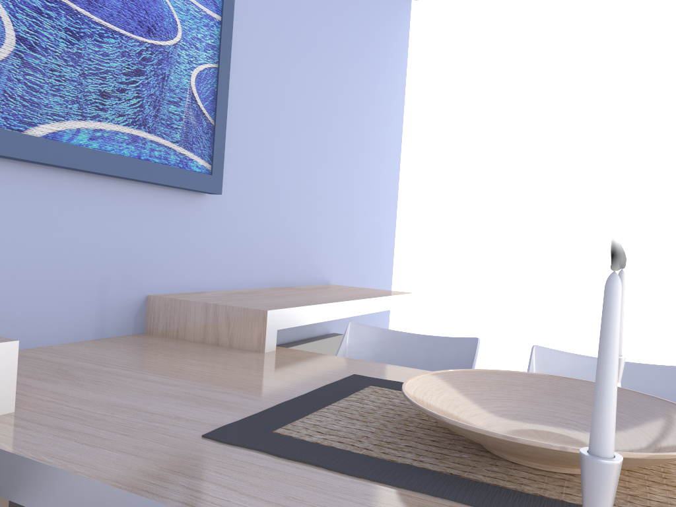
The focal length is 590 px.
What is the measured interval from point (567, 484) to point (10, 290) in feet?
4.36

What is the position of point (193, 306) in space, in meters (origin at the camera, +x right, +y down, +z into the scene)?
(-0.45, 0.16, 1.80)

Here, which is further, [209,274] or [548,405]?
[209,274]

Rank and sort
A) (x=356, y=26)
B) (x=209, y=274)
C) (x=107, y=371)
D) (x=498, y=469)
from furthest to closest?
(x=356, y=26), (x=209, y=274), (x=107, y=371), (x=498, y=469)

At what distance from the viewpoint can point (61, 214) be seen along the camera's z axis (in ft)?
5.19

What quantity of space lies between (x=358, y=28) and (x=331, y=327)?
1602 millimetres

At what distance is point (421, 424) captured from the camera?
1.08 metres

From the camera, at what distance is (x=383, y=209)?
3.62 metres

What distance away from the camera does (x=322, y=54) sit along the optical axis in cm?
281

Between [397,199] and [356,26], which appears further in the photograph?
[397,199]

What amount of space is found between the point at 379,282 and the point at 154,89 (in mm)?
2153

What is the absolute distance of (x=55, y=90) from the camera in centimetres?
146

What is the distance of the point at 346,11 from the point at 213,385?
2335mm

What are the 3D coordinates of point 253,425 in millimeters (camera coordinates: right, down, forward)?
(-144, 294, 1002)

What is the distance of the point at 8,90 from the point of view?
4.44 feet

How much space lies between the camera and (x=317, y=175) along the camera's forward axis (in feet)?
9.33

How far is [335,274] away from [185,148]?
1363 millimetres

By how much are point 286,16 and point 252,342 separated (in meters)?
1.50

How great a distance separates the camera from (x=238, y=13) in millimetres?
2208

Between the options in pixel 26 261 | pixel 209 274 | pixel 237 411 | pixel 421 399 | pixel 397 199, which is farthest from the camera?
pixel 397 199

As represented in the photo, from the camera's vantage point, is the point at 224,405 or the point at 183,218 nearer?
the point at 224,405

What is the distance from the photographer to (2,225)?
1.44m

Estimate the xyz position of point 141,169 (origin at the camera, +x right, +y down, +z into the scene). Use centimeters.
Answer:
(-58, -25, 173)
